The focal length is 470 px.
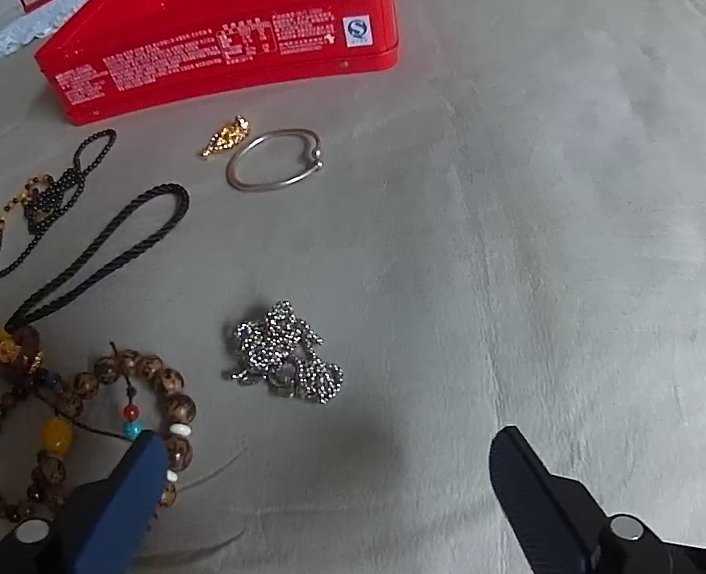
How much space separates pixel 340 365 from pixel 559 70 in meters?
0.229

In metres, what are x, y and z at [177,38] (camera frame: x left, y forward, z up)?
(0.105, 0.246, 0.153)

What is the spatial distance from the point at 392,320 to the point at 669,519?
0.127 meters

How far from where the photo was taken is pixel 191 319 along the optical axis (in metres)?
0.185

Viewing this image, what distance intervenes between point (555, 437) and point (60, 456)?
0.182m

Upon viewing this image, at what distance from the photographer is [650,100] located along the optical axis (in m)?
0.233

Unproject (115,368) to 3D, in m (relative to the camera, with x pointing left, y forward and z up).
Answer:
(0.095, 0.169, -0.032)

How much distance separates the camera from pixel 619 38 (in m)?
0.276

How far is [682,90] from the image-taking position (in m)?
0.239

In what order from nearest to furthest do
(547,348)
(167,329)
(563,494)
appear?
(563,494), (547,348), (167,329)

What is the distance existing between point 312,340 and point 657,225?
6.40 inches

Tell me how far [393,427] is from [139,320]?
11.6cm

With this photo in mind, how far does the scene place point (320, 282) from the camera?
0.187 meters

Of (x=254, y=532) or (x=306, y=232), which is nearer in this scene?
(x=254, y=532)

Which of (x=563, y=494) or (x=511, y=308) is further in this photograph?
(x=511, y=308)

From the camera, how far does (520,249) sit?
18.4cm

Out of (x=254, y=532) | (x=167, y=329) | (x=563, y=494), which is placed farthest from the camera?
(x=167, y=329)

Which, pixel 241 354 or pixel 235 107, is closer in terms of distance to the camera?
pixel 241 354

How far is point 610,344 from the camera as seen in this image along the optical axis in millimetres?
157

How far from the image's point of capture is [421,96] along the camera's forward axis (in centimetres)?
24.8

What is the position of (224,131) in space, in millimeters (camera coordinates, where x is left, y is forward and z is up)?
(69, 243, 86)

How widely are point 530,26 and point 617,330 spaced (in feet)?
0.799

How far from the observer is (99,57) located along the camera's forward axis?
25.0 cm
